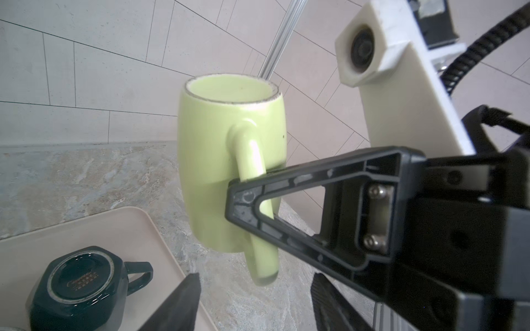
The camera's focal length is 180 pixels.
[request] Is the fingertip distance to the dark mug near column 80, row 287 shorter than 9 centimeters?
[reply] no
[request] How far vertically does the green mug near column 229, row 172 sit from the gripper's forward line, in the gripper's own frame, in centimetres? A rough figure will do. Count down as positive.
[reply] -5
[request] Check whether the green mug near column 229, row 172 lies right of the TCP.
[reply] no
